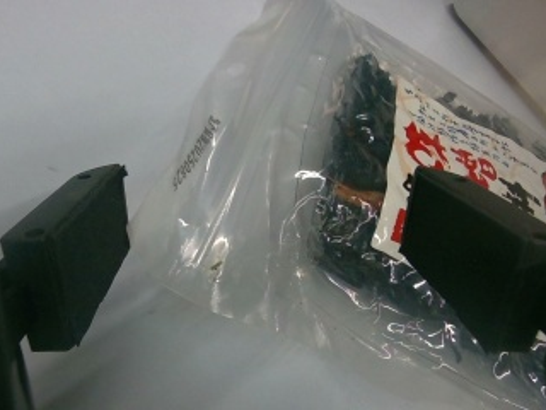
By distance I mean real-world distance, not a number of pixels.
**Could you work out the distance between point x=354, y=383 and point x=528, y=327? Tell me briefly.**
The distance of point x=354, y=383 from point x=528, y=327 is about 68 mm.

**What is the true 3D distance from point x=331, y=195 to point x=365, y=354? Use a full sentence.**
The actual distance between point x=331, y=195 and point x=365, y=354 is close to 58 mm.

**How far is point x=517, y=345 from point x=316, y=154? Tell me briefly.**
Going straight from point x=517, y=345 to point x=316, y=154 covers 88 mm.

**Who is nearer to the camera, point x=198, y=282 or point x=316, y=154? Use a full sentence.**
Of point x=198, y=282 and point x=316, y=154, nearest the camera position is point x=198, y=282.

